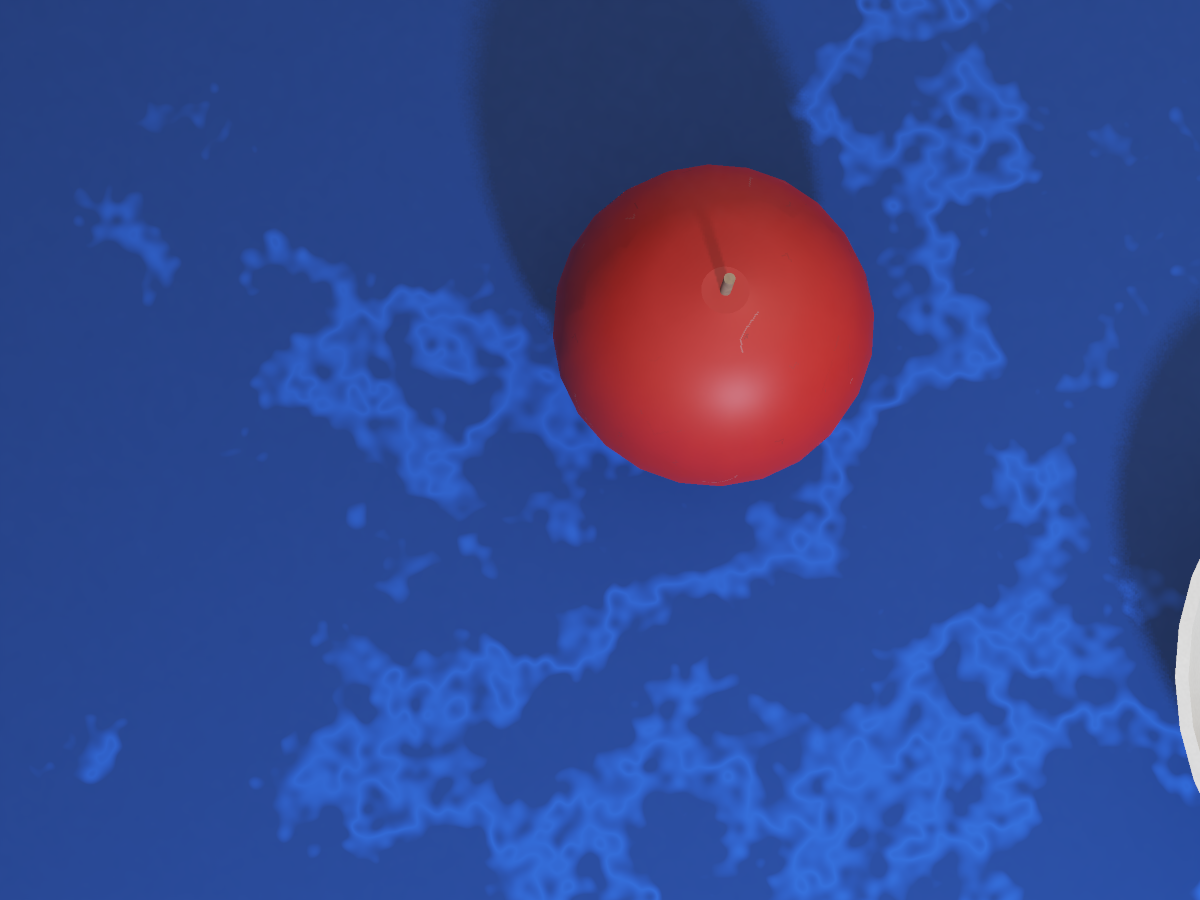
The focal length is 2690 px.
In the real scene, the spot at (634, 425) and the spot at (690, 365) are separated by 21 mm, point to point.
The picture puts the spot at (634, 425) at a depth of 594 mm.
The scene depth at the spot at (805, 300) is 586 mm.
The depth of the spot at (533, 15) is 662 mm.
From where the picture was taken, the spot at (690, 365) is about 582 mm away.
